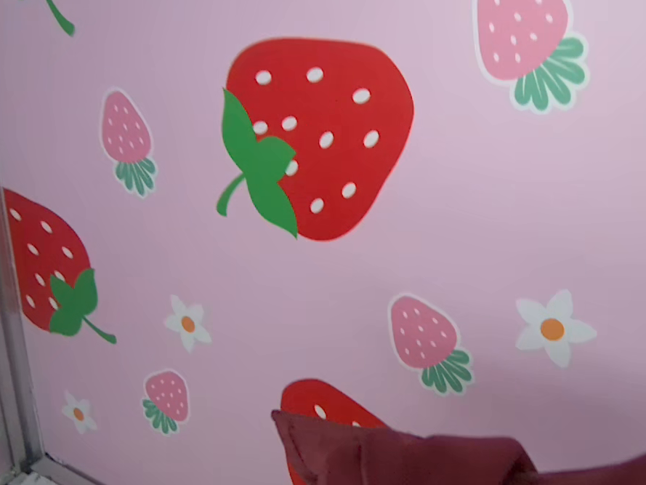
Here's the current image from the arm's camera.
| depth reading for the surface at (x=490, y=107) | 34.2 centimeters |
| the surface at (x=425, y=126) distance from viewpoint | 37.3 centimeters |
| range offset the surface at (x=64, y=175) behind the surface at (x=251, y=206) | 11.4 centimeters |
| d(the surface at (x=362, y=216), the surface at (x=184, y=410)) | 34.9 centimeters |
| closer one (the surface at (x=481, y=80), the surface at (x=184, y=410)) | the surface at (x=481, y=80) |
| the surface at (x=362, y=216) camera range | 42.7 centimeters |
